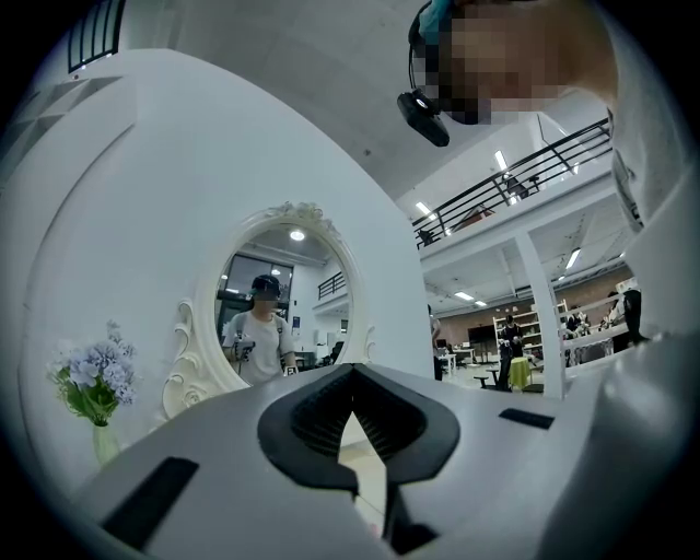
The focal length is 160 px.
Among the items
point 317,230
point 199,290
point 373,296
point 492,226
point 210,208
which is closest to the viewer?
point 199,290

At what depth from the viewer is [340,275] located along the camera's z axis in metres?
0.679

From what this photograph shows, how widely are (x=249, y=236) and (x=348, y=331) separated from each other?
1.586ft

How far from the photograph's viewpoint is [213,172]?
418mm

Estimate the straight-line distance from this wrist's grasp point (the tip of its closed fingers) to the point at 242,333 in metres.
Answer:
0.442

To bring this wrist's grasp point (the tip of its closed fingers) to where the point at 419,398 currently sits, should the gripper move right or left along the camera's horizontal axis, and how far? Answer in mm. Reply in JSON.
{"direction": "right", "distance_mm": 19}

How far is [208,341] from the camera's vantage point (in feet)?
0.988

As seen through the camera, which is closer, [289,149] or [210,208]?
[210,208]

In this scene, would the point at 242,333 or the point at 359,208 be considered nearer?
the point at 242,333

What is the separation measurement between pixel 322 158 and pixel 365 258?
2.178ft

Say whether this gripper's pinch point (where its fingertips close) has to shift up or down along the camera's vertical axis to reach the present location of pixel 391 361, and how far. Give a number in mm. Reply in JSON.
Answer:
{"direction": "down", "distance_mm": 411}

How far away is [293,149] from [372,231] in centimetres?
66.7

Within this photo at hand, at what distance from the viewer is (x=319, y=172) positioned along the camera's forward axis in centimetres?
78.9

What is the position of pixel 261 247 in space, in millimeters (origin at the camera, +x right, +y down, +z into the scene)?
(-285, -105, 485)

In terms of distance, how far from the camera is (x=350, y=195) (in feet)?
3.110

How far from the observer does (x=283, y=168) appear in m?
0.622

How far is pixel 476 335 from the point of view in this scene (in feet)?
19.180

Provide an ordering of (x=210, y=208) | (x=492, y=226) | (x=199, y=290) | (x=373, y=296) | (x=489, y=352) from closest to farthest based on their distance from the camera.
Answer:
(x=199, y=290)
(x=210, y=208)
(x=373, y=296)
(x=492, y=226)
(x=489, y=352)

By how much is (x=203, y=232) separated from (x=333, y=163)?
85.7cm

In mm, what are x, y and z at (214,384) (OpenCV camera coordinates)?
(-316, 242, 280)

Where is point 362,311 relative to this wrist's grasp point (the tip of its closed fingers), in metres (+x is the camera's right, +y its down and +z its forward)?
(0.039, 0.073, 0.555)

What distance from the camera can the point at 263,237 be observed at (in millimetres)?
489

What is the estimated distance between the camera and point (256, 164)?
53.1 cm

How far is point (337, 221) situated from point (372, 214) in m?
0.420

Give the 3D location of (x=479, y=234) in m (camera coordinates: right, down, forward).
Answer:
(2.278, -0.815, 2.438)

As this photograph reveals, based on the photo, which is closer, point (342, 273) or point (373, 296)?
point (342, 273)

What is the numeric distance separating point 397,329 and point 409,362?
26.9 centimetres
